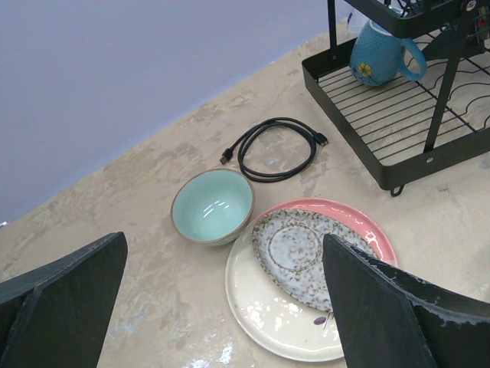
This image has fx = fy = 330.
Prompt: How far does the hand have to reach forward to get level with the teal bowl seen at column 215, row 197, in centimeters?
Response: 23.2

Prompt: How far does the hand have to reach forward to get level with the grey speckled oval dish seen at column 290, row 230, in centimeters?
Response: 17.2

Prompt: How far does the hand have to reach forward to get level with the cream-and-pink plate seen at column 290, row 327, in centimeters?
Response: 5.0

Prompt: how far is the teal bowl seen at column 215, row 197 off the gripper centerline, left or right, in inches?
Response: left: 1.1

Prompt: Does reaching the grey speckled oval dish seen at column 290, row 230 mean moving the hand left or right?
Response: right

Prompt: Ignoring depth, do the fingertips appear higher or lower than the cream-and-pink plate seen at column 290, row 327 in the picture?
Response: higher

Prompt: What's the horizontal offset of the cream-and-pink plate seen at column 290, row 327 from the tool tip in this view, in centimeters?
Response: right: 6.6

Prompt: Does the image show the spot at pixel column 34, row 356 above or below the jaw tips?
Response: below

